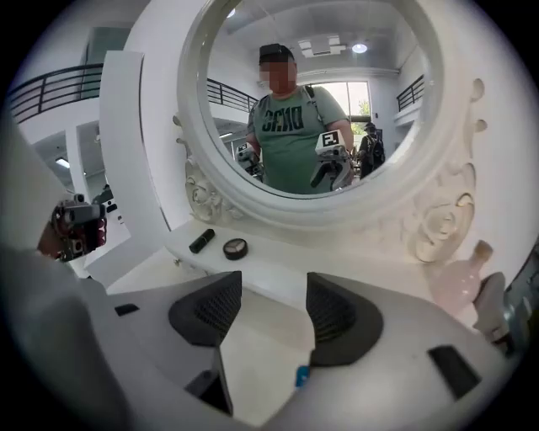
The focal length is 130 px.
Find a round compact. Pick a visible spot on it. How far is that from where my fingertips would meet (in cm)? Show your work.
Where the fingertips would meet: at (263, 272), depth ≈ 10.7 cm
Round compact: at (234, 249), depth ≈ 23.8 cm
Forward = object depth − fingertip depth = 23.8 − 10.7 = 13.1 cm
Right of the fingertips ≈ -6.6 cm
Down from the fingertips ≈ 1.8 cm
Distance = √(forward² + right² + down²) = √(13.1² + (-6.6)² + 1.8²) = 14.8 cm
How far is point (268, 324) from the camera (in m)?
0.194
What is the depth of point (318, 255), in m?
0.228
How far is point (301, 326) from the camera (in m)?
0.184
